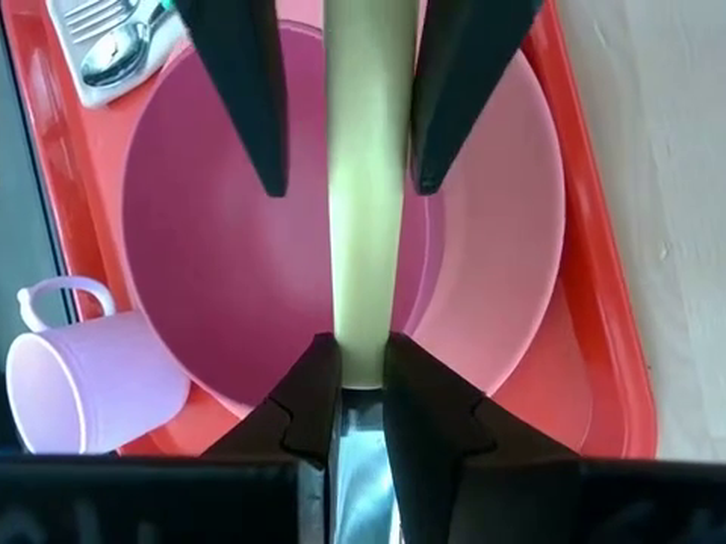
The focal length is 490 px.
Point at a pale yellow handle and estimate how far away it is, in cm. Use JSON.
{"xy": [369, 24], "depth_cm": 8.1}
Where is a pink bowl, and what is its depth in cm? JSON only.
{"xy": [227, 247], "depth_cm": 25.0}
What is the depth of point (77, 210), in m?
0.387
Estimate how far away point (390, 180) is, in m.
0.096
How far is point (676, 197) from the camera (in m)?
0.177
